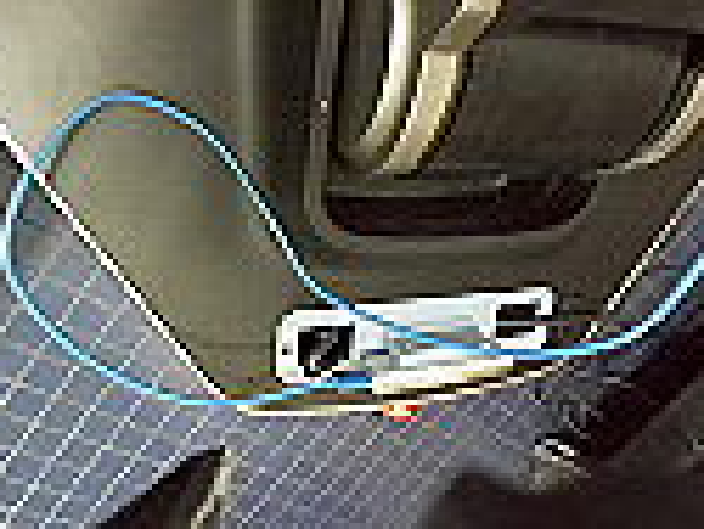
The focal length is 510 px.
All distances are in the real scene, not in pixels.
The direct distance between pixel (430, 205) and pixel (30, 104) works out to 10 inches.
In the comparison between pixel (430, 205) and pixel (188, 36), the closer to the camera is pixel (188, 36).
Of pixel (188, 329) and pixel (402, 391), the camera is farther from pixel (402, 391).
When pixel (30, 104) and pixel (267, 244) are compared by camera distance, the farther is pixel (267, 244).
Measured in 3D, the distance from pixel (267, 244) to pixel (402, 391) is 6 inches.
In the real scene, pixel (188, 36) and pixel (188, 329) are separated by 7 inches, point to point.
From the viewpoint of this photo, pixel (340, 441) is 36 inches away.
